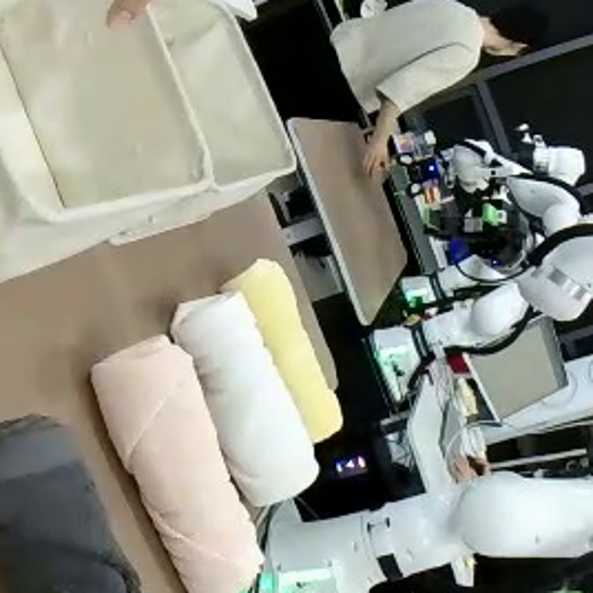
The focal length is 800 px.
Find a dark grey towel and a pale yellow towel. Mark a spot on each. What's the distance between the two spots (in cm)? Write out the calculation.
Dark grey towel: pixel (27, 505), depth ≈ 41.0 cm
Pale yellow towel: pixel (277, 293), depth ≈ 89.9 cm
Difference in the image plane ≈ 21.0 cm
Depth difference = 89.9 − 41.0 = 48.9 cm
Straight-line distance = √(difference in the image plane² + depth difference²) = √(21.0² + 48.9²) = 53.2 cm
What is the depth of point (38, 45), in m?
0.593
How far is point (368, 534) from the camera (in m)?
1.118
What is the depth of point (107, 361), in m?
0.591
